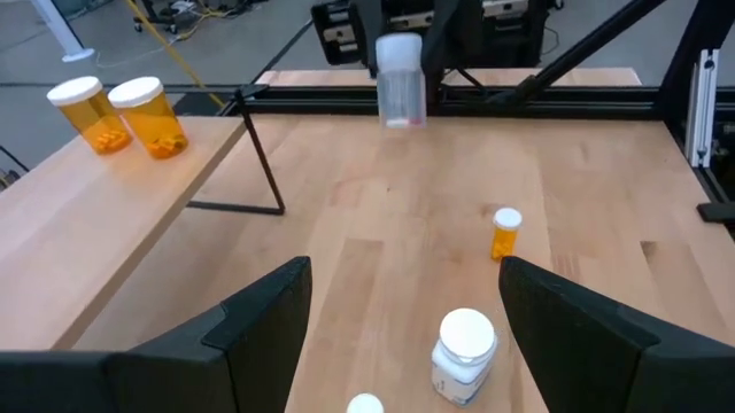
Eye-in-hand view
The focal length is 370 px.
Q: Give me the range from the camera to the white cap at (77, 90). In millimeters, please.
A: 346 millimeters.
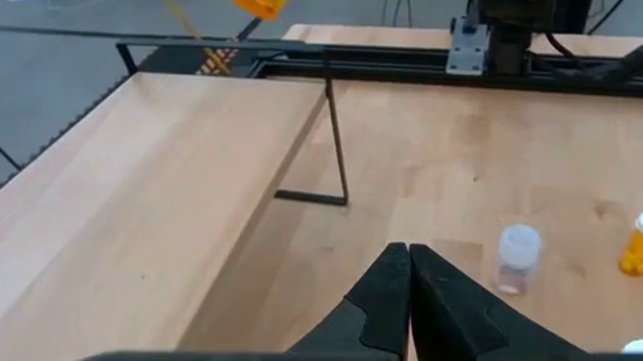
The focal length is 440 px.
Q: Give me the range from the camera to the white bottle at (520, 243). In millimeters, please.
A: 354 millimeters.
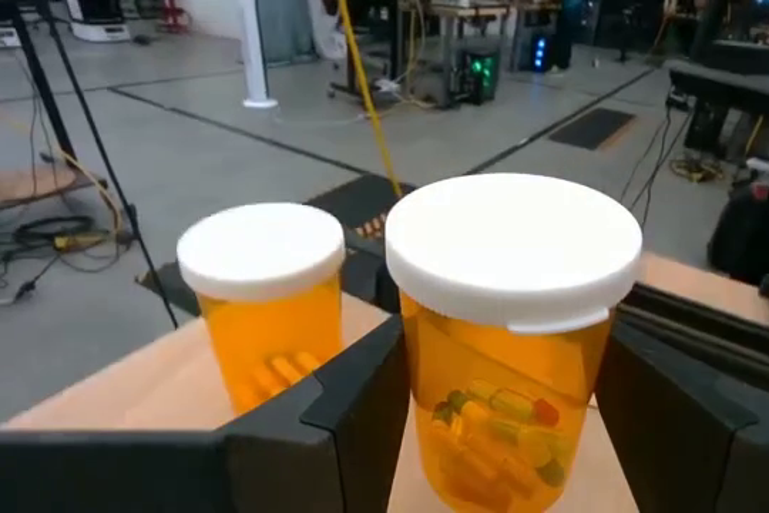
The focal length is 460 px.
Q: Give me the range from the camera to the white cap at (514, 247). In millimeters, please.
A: 75 millimeters.
